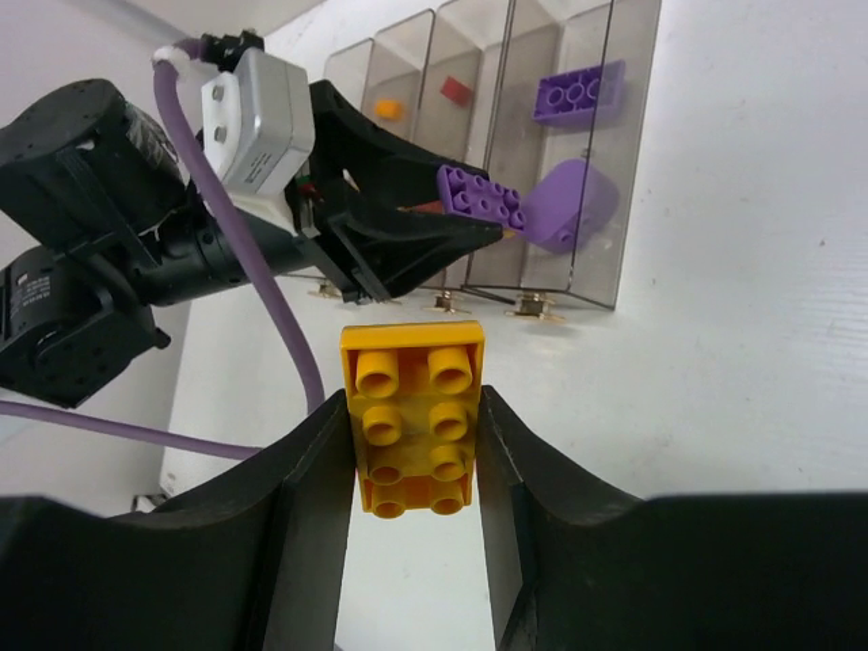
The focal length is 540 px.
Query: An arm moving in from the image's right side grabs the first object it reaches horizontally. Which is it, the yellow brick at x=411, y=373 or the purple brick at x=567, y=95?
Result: the purple brick
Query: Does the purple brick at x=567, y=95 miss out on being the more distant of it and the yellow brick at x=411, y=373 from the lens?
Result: no
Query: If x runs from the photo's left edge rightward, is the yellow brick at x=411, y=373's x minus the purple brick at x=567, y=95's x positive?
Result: no
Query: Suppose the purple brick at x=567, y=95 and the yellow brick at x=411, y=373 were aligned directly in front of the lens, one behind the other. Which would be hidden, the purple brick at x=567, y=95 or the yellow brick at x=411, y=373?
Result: the purple brick
